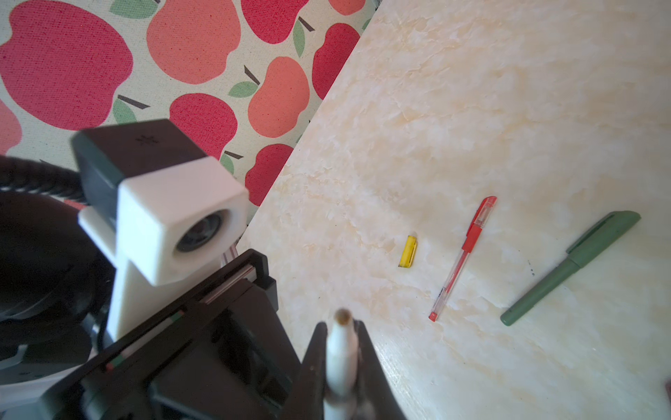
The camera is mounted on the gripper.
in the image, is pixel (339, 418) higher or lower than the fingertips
Lower
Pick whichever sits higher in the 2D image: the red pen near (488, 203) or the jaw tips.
The red pen near (488, 203)
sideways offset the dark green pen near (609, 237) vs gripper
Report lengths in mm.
Right: 236mm
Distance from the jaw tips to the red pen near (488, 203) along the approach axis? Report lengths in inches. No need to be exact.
7in
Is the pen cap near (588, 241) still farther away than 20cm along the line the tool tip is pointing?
No
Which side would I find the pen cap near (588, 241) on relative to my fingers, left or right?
Right
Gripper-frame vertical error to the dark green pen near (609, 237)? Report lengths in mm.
Down: 29mm
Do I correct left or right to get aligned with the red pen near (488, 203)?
Right
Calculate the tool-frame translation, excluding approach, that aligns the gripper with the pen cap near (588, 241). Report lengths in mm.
Right: 224mm / down: 35mm
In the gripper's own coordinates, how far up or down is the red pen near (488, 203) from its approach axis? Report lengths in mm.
Down: 36mm
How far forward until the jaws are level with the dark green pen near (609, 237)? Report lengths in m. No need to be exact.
0.11m
